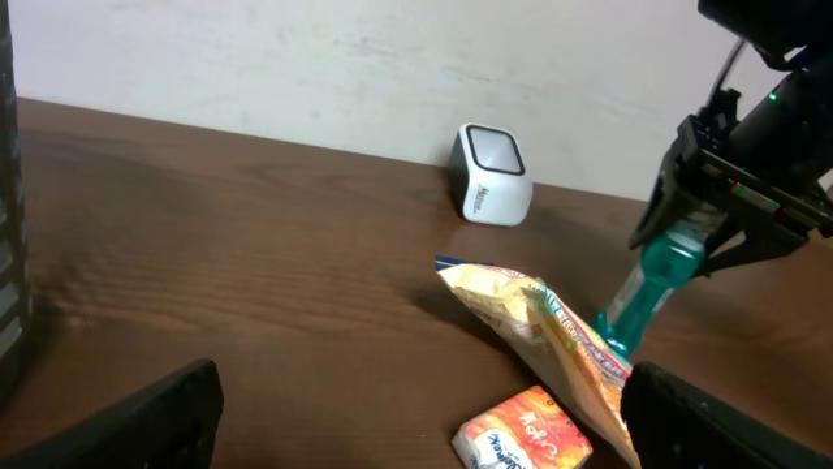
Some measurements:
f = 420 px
how far ahead along the gripper direction is the teal bottle @ x=672, y=255
Answer in a sentence.
In the pointing direction, the distance still to close between the jaws and the teal bottle @ x=672, y=255 is 19.2 cm.

how far sideways is the teal bottle @ x=672, y=255 from the tool tip
Answer in a sentence.
The left/right displacement of the teal bottle @ x=672, y=255 relative to the tool tip is 18.1 cm right.

